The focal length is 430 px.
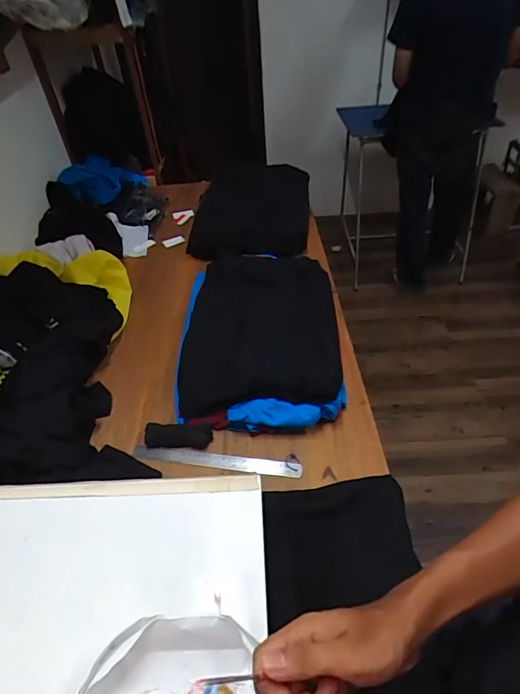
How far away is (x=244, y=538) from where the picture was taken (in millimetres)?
550

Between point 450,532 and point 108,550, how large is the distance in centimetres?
130.3

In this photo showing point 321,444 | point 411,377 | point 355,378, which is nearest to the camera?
point 321,444

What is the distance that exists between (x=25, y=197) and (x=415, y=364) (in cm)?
173.1

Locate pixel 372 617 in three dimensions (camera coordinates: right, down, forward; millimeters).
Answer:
(89, 213, 342)

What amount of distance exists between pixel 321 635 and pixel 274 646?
3.8cm

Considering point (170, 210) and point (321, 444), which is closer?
point (321, 444)

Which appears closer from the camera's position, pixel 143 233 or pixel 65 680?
pixel 65 680

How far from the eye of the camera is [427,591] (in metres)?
0.361

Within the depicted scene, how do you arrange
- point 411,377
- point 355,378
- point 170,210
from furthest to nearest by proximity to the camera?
point 411,377, point 170,210, point 355,378

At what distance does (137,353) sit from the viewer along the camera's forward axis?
3.446 ft

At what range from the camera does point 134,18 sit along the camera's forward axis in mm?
1369

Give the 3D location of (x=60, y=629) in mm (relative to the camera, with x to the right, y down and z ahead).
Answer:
(-225, 319, 490)

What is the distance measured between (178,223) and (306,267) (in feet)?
1.863

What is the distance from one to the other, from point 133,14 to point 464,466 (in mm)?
1926

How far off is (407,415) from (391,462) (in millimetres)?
261

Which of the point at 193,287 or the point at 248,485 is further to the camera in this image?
the point at 193,287

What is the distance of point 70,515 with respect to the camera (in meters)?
0.575

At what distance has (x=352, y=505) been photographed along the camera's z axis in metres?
0.697

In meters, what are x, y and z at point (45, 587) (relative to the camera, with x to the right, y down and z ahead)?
(-0.255, 0.285, 0.515)

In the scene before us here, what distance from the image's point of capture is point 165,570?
52.6 cm

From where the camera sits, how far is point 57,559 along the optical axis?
53.4cm

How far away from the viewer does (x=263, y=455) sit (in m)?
0.833
